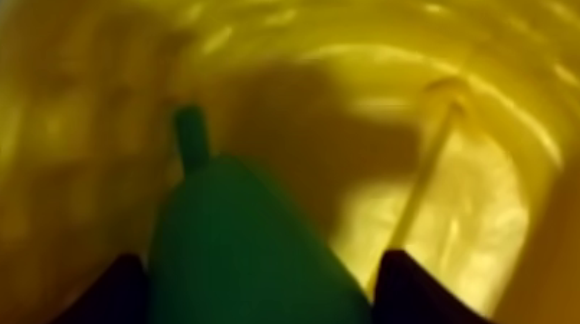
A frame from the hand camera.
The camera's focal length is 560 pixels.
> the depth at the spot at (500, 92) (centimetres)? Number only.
17.1
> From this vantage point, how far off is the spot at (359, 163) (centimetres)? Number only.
17.7
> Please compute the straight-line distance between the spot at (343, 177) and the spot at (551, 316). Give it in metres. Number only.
0.088
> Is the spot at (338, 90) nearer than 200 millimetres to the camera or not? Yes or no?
yes
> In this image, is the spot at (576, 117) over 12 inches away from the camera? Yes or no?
no
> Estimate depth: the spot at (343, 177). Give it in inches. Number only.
7.0
